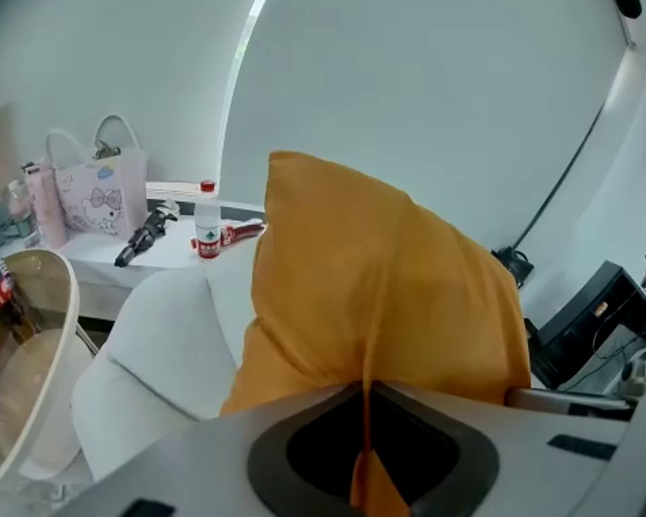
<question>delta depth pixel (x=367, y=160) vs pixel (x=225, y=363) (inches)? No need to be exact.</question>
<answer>Roughly 9 inches</answer>
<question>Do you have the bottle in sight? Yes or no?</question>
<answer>Yes</answer>
